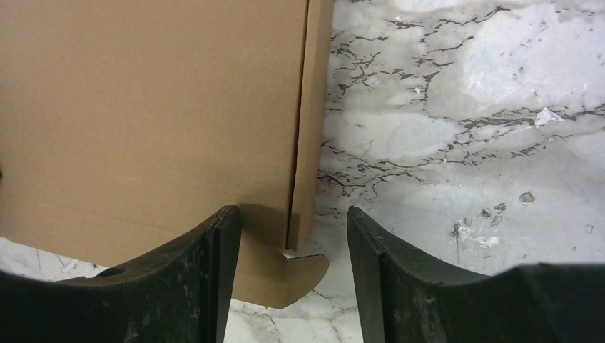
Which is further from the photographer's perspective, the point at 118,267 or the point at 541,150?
the point at 541,150

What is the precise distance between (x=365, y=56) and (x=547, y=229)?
120 millimetres

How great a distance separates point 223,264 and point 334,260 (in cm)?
8.3

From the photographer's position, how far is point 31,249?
10.53 inches

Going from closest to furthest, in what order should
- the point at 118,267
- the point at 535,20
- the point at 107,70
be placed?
the point at 118,267, the point at 535,20, the point at 107,70

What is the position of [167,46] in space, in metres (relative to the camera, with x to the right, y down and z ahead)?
(-0.067, -0.061, 0.150)

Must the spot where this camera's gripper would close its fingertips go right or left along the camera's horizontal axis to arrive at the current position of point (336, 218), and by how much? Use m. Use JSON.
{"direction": "right", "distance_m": 0.023}

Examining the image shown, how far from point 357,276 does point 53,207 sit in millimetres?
183

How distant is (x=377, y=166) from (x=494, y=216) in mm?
62

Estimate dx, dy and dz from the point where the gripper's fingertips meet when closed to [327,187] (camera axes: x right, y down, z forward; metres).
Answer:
(0.018, -0.011, 0.025)

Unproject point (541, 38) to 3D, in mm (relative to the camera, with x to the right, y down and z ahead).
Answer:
(103, -58, 133)

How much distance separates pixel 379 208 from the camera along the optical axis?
168 mm

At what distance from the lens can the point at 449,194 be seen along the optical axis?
0.511 feet

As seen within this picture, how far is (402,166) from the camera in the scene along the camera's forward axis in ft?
0.525

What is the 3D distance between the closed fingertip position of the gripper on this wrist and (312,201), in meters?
0.019

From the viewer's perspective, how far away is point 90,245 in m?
0.180

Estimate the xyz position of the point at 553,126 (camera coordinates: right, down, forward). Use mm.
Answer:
(111, -21, 137)

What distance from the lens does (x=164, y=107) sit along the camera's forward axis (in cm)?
15.4

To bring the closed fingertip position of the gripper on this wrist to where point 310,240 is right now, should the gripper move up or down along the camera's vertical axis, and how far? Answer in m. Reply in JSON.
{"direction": "down", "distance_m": 0.021}

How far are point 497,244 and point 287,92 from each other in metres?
0.127

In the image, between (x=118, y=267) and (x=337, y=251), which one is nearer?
(x=118, y=267)

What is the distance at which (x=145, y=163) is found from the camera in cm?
16.2

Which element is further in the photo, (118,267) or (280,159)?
(280,159)

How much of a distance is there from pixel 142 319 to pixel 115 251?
0.139 metres

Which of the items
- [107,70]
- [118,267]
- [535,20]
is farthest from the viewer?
[107,70]

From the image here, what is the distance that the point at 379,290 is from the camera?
8.4cm

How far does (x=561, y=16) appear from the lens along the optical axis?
0.424 feet
